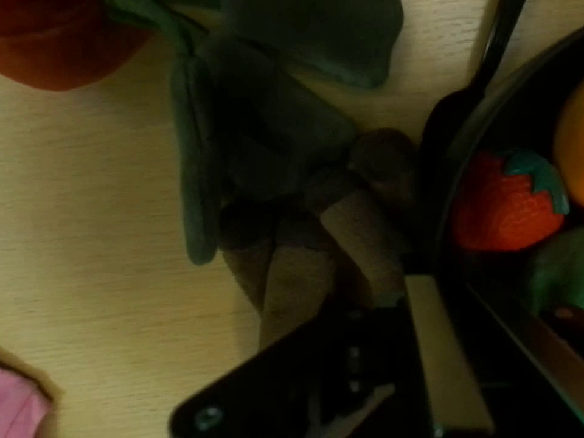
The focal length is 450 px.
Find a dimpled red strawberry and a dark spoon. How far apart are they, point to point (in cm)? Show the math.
Dimpled red strawberry: at (511, 204), depth ≈ 17.2 cm
Dark spoon: at (451, 110), depth ≈ 20.9 cm
Offset in the image plane ≈ 4.8 cm
Depth offset = 20.9 - 17.2 = 3.7 cm
Straight-line distance = √(offset in the image plane² + depth offset²) = √(4.8² + 3.7²) = 6.1 cm
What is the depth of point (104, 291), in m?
0.25
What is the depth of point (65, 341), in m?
0.26
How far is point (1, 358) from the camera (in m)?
0.26
